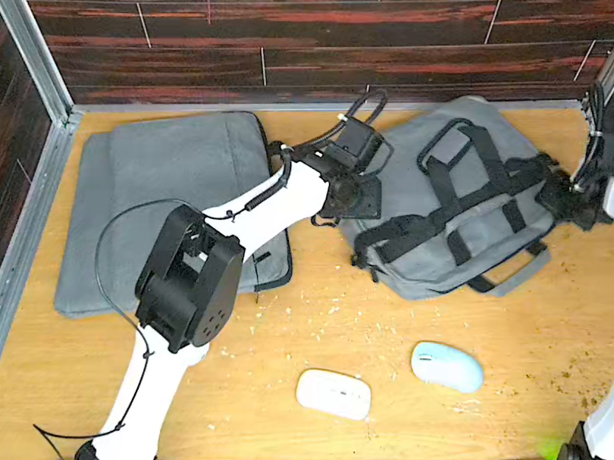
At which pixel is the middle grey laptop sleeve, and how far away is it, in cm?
(183, 157), 104.3 cm
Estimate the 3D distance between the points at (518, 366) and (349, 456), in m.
0.30
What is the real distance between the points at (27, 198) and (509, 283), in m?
0.93
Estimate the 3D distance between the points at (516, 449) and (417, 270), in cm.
28.7
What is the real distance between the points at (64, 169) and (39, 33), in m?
0.27
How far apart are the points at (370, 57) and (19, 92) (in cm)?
71.0
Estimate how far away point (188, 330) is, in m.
0.57
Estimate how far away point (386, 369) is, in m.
0.87
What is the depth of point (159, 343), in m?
0.59
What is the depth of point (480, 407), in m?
0.83
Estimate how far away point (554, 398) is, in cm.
84.1
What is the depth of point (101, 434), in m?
0.64
